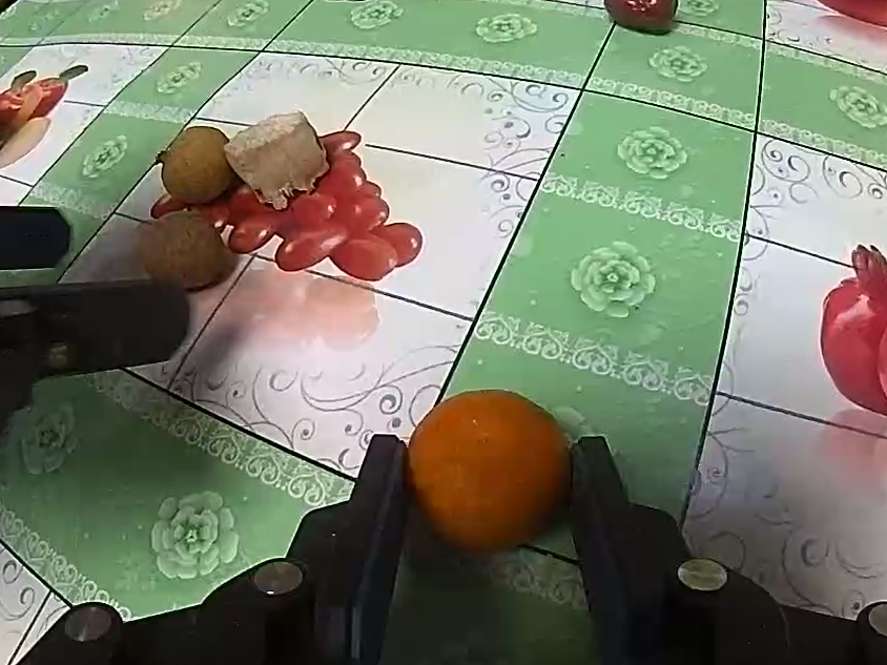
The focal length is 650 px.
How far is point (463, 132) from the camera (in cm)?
19.8
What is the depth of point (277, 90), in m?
0.225
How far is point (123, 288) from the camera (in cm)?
12.1
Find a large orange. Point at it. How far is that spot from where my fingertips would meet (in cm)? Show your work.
Where the fingertips would meet: pixel (490, 466), depth ≈ 12.9 cm
Large orange: pixel (487, 458), depth ≈ 10.7 cm
Forward = object depth − fingertip depth = 10.7 − 12.9 = -2.2 cm
Right of the fingertips ≈ -0.1 cm
Down from the fingertips ≈ -0.8 cm
Total distance = √(forward² + right² + down²) = √((-2.2)² + (-0.1)² + (-0.8)²) = 2.3 cm
